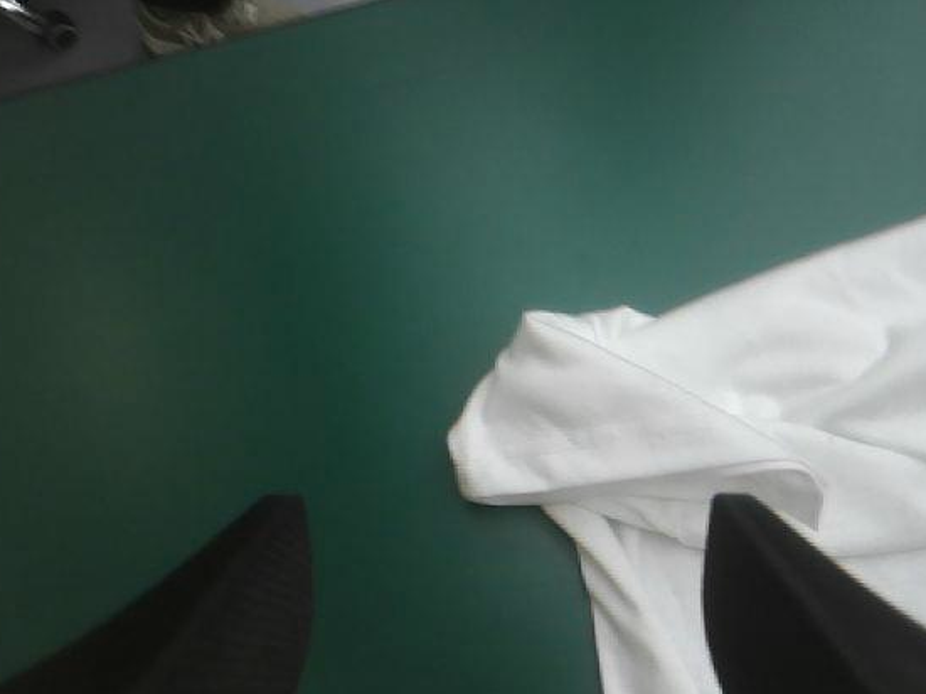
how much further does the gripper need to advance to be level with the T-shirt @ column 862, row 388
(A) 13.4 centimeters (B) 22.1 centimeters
(B)
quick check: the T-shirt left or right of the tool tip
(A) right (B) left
(A)
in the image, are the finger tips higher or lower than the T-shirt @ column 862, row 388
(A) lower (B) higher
(A)
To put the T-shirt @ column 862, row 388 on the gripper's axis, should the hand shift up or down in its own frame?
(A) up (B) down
(B)
